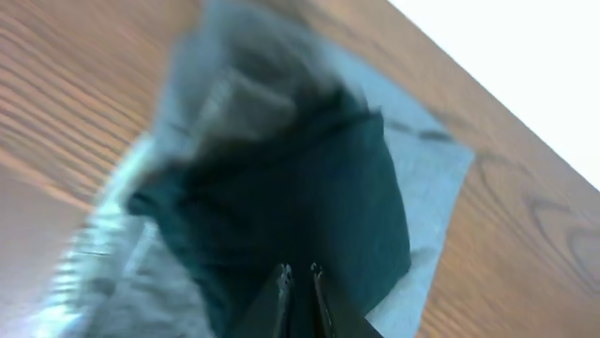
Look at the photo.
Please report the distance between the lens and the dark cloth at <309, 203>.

22.3 centimetres.

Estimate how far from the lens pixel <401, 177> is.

25.9 centimetres.

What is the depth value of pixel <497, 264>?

37.2 centimetres.

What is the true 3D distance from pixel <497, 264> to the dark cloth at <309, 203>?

29.3 centimetres.

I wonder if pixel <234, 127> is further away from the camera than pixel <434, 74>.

No.

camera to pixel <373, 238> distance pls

24.0 centimetres.

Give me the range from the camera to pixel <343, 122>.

23.9 centimetres.

